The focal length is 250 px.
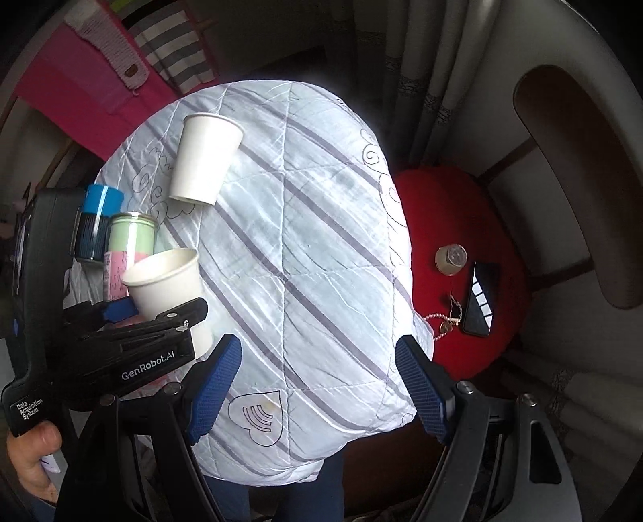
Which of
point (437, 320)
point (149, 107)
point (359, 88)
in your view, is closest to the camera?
point (437, 320)

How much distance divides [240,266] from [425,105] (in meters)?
0.678

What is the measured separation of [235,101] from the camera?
26.2 centimetres

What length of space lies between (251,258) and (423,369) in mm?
189

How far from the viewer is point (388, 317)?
0.214 m

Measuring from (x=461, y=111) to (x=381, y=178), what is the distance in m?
0.548

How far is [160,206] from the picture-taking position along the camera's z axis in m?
0.262

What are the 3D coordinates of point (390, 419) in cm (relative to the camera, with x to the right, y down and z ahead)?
(9.1, 17.8, 26.0)

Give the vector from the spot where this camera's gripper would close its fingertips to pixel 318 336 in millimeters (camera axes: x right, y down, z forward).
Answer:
(1, 18, 88)

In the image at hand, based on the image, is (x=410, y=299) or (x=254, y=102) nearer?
(x=410, y=299)

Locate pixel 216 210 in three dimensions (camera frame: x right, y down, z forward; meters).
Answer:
(-0.109, -0.070, 0.248)

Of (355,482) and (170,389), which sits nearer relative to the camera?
(170,389)

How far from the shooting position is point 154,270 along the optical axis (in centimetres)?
19.5

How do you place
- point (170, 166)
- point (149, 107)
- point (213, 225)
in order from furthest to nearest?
point (149, 107) > point (170, 166) > point (213, 225)

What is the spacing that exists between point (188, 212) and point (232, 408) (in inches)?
8.77

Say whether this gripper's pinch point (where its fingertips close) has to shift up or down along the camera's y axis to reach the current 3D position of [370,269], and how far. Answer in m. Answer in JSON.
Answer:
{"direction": "up", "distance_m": 0.041}

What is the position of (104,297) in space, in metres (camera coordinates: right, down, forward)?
(-0.227, 0.024, 0.192)

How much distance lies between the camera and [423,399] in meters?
0.081

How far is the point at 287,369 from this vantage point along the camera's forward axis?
218mm

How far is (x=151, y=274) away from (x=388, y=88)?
888 millimetres

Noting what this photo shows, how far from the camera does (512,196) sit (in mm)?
464

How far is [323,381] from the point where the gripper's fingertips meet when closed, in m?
0.104

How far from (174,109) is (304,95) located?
22.4 centimetres

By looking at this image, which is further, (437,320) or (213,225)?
(437,320)

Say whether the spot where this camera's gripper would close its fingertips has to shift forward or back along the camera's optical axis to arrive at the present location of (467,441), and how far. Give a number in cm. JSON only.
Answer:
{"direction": "back", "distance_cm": 8.1}

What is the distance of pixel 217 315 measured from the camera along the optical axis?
0.233 m

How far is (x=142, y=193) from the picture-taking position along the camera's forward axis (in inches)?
10.71
